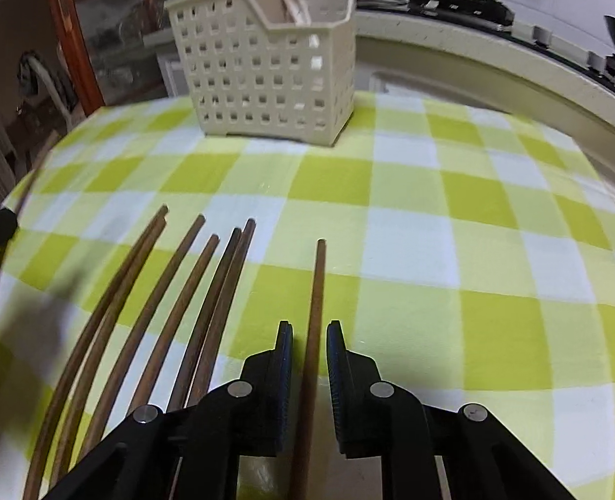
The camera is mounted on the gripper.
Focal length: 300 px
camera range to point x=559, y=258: 16.0 cm
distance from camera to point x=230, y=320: 15.1 cm
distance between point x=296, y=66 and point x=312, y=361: 20.5 cm
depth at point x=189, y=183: 23.4 cm
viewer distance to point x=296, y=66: 20.3 cm
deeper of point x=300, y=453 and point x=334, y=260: Point x=334, y=260
